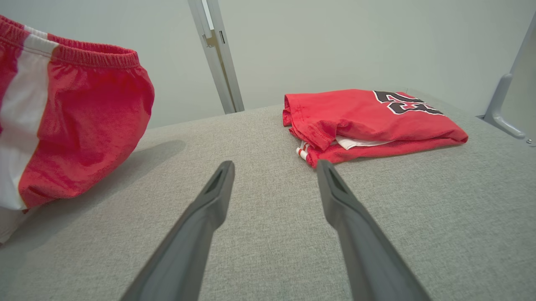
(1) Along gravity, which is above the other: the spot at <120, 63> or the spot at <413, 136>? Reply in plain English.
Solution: The one that's higher is the spot at <120, 63>.
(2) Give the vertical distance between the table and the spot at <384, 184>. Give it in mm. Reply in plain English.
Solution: The spot at <384, 184> is 0 mm above the table.
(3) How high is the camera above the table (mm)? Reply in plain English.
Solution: The camera is 184 mm above the table.
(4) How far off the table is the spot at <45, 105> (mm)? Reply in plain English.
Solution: Relative to the table, the height of the spot at <45, 105> is 127 mm.
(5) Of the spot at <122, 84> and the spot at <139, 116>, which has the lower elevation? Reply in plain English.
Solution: The one that's lower is the spot at <139, 116>.
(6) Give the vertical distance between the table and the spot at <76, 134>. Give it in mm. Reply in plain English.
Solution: The spot at <76, 134> is 83 mm above the table.
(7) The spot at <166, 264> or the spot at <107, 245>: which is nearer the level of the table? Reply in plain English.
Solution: The one that's lower is the spot at <107, 245>.
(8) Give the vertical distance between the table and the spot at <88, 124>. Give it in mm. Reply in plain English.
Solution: Relative to the table, the height of the spot at <88, 124> is 88 mm.
